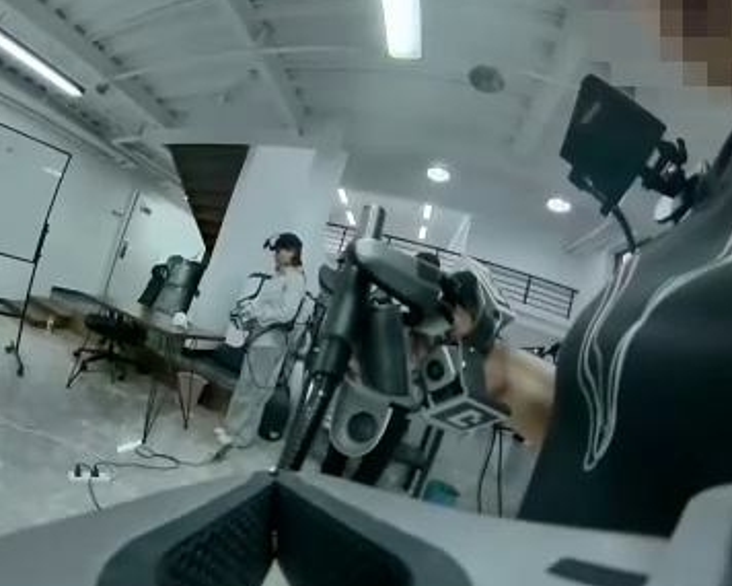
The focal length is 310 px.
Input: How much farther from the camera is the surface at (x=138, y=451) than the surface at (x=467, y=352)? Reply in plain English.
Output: The gap is 1.03m.
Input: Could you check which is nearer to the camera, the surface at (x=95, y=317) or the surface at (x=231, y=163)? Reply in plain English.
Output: the surface at (x=95, y=317)
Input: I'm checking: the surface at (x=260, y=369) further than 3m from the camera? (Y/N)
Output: N
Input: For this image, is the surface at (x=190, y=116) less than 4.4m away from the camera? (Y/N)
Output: Y
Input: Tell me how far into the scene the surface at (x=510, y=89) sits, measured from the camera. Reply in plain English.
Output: About 1.92m from the camera.
